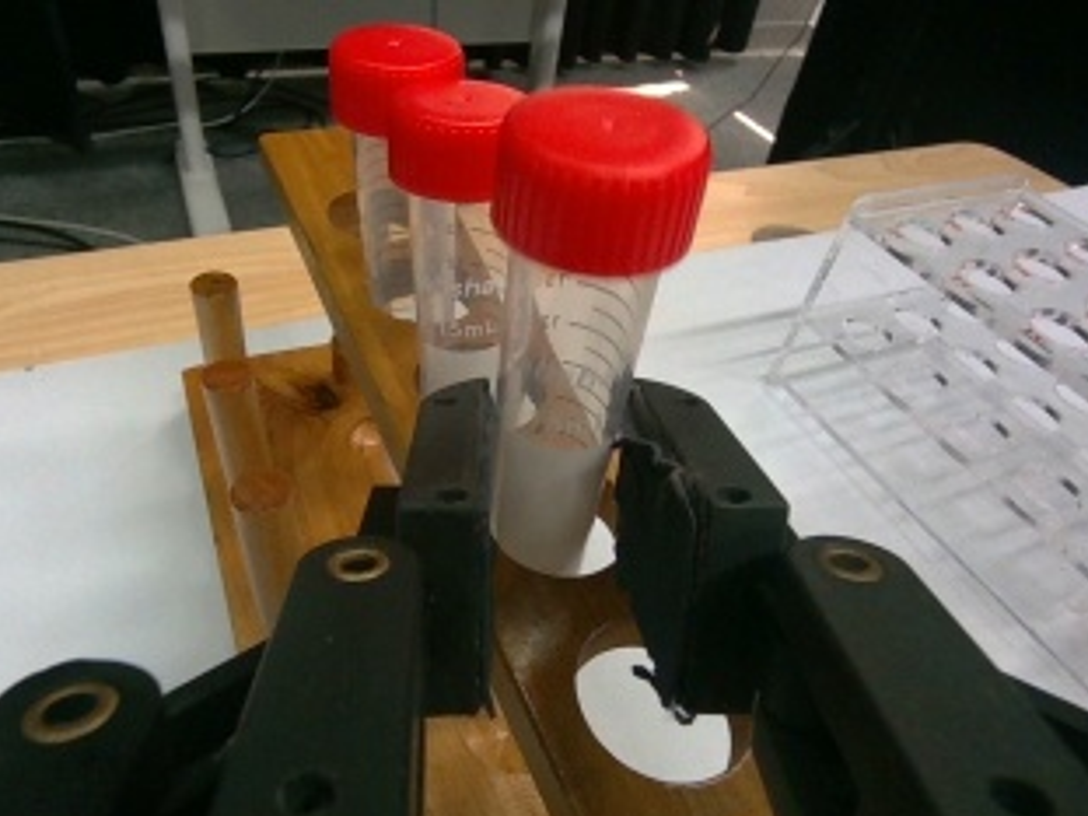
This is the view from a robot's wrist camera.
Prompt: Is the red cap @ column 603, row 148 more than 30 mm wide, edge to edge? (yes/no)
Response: No.

